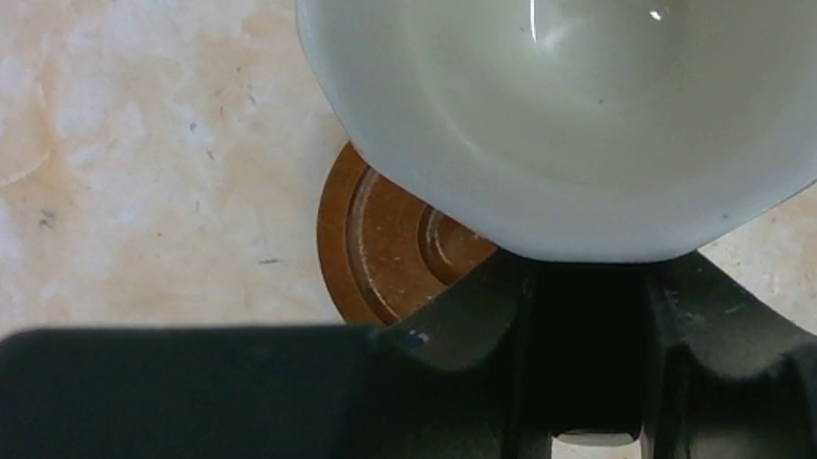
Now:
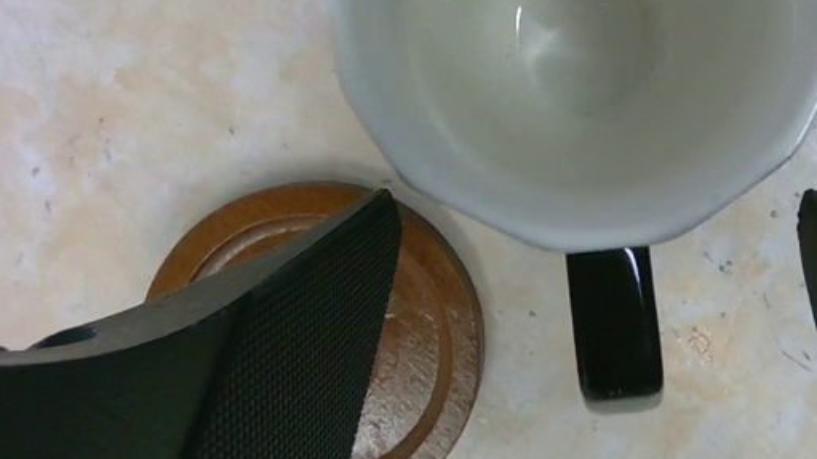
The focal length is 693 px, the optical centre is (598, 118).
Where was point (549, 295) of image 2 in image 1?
hidden
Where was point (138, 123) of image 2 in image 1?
[272, 65]
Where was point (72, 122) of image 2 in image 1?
[214, 76]
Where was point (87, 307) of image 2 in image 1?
[265, 239]
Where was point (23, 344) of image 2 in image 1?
[222, 282]
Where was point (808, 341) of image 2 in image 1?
out of view
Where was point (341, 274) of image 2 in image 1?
on the gripper
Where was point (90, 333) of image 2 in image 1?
on the gripper
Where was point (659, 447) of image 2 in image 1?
[800, 269]
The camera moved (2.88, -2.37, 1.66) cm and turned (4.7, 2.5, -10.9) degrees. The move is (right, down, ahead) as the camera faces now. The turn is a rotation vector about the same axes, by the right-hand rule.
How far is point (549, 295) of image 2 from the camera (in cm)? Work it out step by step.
In image 1: hidden, so can't triangulate
Depth ≈ 23.1 cm
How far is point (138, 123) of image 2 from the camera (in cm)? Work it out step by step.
In image 1: (272, 65)
Lens distortion: small
Without the rotation = (272, 65) rotated by (-4.7, -2.5, 10.9) degrees = (248, 57)
Disparity in x = 248 − 138 = 110 px
Pixels from centre = 248 − 598 = -350 px
Depth = (focal length × move right − pixels from centre × move ahead) / disparity = (693 × 2.88 − (-350) × 1.66) / 110 = (1995.84 − (-581)) / 110 = 2576.84 / 110 = 23.4 cm
